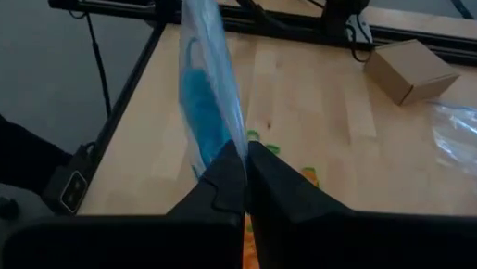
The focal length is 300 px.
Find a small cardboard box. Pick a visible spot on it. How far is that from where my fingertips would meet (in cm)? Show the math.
Where the fingertips would meet: at (242, 154), depth ≈ 10.9 cm
Small cardboard box: at (407, 70), depth ≈ 52.7 cm
Ahead = object depth - fingertip depth = 52.7 - 10.9 = 41.8 cm
Right of the fingertips ≈ 33.1 cm
Down from the fingertips ≈ -7.7 cm
Total distance = sqrt(ahead^2 + right^2 + down^2) = sqrt(41.8^2 + 33.1^2 + (-7.7)^2) = 53.9 cm
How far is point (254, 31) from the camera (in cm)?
65.5
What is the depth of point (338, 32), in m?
0.63
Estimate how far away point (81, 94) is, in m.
1.45
